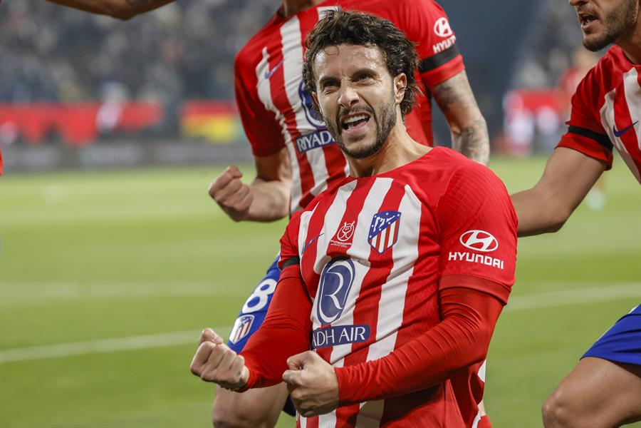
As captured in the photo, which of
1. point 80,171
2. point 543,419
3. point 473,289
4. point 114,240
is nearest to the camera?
point 473,289

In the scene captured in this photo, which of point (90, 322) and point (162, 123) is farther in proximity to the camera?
point (162, 123)

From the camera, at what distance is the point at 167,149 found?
177 ft

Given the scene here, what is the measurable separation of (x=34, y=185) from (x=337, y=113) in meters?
39.7

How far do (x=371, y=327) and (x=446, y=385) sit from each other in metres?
0.28

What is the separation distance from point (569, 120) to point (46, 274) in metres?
14.3

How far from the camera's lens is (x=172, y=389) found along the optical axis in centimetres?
1256

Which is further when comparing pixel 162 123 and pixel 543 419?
pixel 162 123

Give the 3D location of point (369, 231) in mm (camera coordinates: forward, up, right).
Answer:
(6211, -52, 145)

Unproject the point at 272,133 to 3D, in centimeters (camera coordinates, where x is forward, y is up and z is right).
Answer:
(977, 38, -23)

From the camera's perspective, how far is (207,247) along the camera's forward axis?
25.6 metres

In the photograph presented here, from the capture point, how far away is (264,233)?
28.7 m

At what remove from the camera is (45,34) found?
55.5m

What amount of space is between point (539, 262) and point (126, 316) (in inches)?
246

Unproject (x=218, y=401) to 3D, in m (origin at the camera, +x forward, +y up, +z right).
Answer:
(8.45, -0.76, -0.41)

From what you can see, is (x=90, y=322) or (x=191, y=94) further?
(x=191, y=94)

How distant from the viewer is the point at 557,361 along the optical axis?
13.3 m

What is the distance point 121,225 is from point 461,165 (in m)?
25.0

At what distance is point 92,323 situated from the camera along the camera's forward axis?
1686cm

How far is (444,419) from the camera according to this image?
19.4 feet

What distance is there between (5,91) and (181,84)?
7.12 m

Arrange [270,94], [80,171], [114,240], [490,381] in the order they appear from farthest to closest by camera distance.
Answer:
[80,171] → [114,240] → [490,381] → [270,94]

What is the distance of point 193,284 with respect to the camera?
20.4 metres
